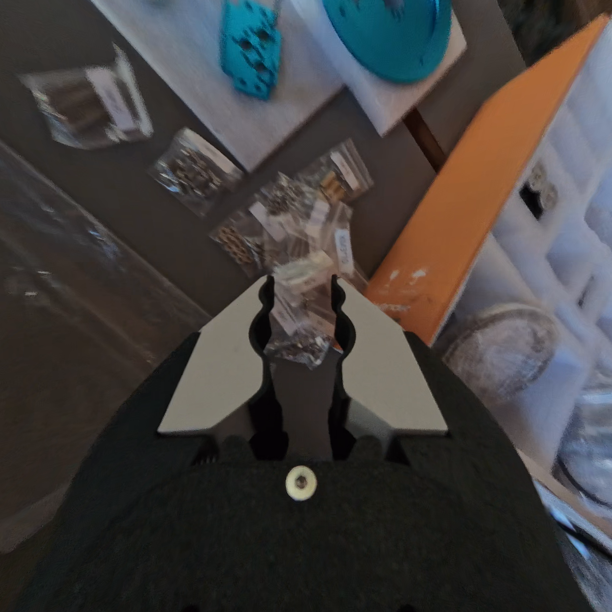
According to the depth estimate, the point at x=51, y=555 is 0.04 m from the camera.
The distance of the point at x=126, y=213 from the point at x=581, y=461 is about 0.39 m.
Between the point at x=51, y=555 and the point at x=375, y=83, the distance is 0.28 m.
